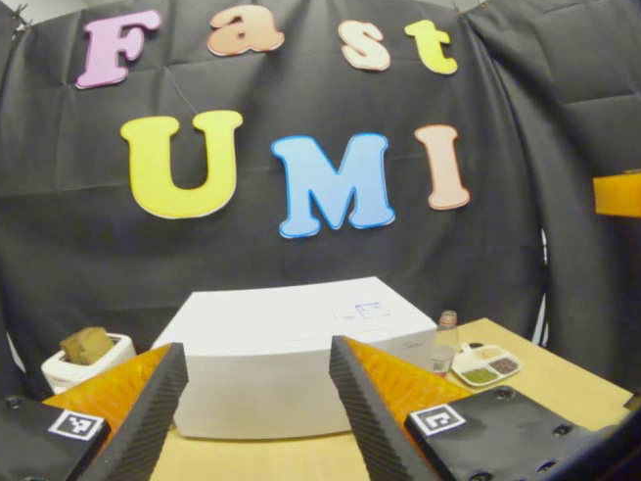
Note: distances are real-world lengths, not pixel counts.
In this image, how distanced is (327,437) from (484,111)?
1.28 meters

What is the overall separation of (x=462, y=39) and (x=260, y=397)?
1.60m

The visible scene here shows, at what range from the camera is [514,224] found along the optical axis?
3.357 feet

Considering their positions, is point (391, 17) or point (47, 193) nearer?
point (47, 193)

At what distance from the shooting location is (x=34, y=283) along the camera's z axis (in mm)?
608

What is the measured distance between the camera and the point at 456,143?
1.02 m

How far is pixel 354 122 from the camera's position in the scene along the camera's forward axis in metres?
0.92

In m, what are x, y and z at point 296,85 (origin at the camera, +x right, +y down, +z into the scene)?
(-0.056, -0.536, 0.853)

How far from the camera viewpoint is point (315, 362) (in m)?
0.43

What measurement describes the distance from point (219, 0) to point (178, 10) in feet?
0.53

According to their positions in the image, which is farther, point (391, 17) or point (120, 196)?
point (391, 17)

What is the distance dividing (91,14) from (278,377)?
4.633 feet

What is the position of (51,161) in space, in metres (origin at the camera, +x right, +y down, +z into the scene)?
(-0.752, -0.238, 0.614)

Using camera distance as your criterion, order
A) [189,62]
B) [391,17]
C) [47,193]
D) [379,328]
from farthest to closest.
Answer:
1. [391,17]
2. [189,62]
3. [47,193]
4. [379,328]

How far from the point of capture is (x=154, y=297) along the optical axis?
75.2 centimetres

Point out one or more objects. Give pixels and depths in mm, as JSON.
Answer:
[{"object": "white toaster", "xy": [66, 375], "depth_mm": 386}, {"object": "divided dish", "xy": [486, 366], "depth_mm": 635}, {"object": "bottle", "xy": [441, 341], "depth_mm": 549}]

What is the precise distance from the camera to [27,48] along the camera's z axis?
0.52 metres

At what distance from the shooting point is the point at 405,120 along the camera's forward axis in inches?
38.19
